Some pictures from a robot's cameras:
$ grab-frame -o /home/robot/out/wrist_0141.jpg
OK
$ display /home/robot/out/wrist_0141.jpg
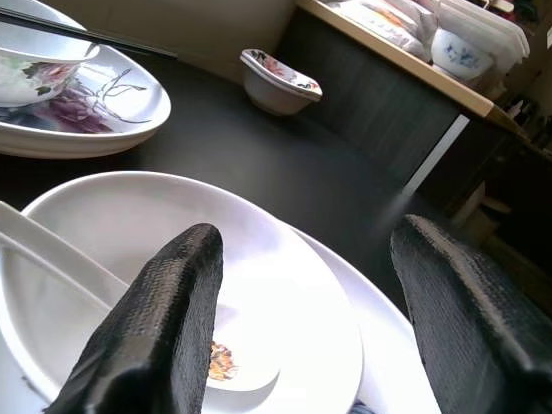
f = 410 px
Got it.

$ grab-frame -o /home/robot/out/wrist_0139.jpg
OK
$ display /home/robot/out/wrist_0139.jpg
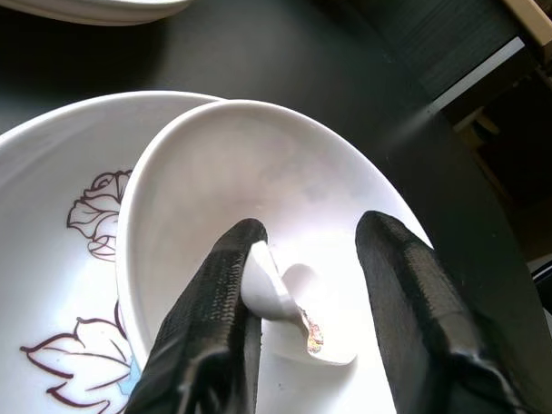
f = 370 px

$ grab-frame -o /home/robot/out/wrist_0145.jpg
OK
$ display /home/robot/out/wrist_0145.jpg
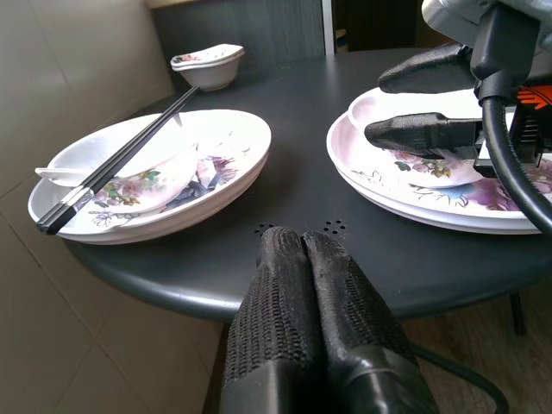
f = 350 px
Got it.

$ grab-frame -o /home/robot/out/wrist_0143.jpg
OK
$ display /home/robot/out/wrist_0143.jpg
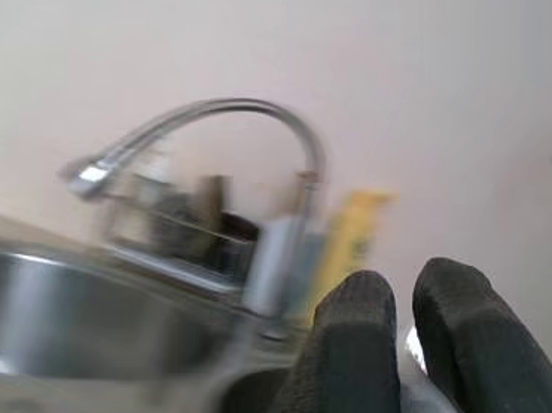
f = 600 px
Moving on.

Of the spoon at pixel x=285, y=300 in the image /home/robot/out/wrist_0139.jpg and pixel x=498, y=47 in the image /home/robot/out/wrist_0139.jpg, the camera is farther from pixel x=498, y=47 in the image /home/robot/out/wrist_0139.jpg.
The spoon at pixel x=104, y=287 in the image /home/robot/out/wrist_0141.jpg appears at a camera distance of 14.9 cm.
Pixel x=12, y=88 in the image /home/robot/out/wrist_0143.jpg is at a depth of 93.4 cm.
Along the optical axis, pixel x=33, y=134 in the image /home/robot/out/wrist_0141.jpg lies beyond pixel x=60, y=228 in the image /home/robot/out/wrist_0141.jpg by 4.8 cm.
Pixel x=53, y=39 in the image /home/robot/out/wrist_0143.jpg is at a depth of 92.2 cm.
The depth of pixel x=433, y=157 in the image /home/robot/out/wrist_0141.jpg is 64.3 cm.
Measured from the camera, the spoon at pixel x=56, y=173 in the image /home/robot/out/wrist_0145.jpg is 25.5 cm away.
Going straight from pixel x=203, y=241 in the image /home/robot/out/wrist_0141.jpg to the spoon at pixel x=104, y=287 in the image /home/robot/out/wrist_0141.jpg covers 8.1 cm.
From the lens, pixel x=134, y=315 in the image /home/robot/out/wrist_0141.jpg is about 6.2 cm away.
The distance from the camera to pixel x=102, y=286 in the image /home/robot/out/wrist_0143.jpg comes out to 73.4 cm.
